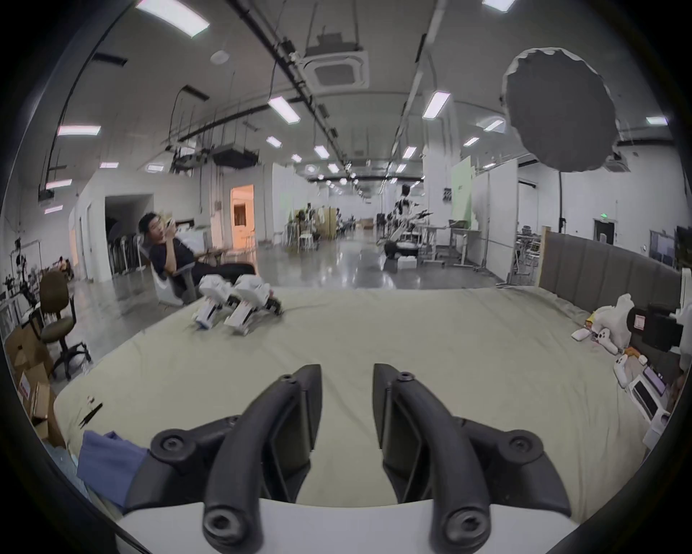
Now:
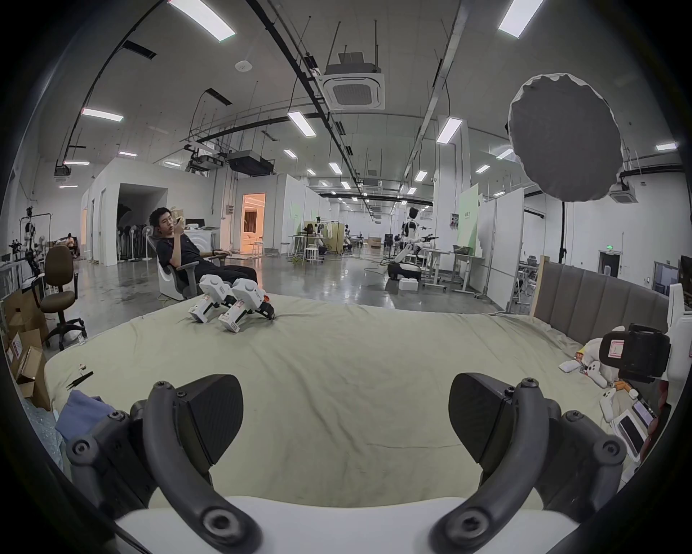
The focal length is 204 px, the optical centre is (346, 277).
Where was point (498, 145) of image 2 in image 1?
[486, 117]
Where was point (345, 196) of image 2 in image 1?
[333, 179]
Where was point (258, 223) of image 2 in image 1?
[248, 216]
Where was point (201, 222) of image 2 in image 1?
[191, 222]
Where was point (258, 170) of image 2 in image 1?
[243, 162]
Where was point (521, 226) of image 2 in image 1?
[516, 197]
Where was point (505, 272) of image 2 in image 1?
[503, 243]
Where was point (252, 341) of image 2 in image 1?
[264, 341]
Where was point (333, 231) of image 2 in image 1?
[324, 216]
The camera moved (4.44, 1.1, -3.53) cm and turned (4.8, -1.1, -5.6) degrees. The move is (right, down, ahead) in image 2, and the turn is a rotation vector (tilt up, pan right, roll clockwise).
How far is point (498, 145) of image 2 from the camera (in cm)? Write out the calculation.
Match in image 1: (486, 117)
Lens distortion: too large to triangulate
Depth by eye ≈ 459.7 cm
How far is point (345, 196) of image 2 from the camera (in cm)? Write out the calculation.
Match in image 1: (333, 179)
Lens distortion: too large to triangulate
Depth by eye ≈ 721.5 cm
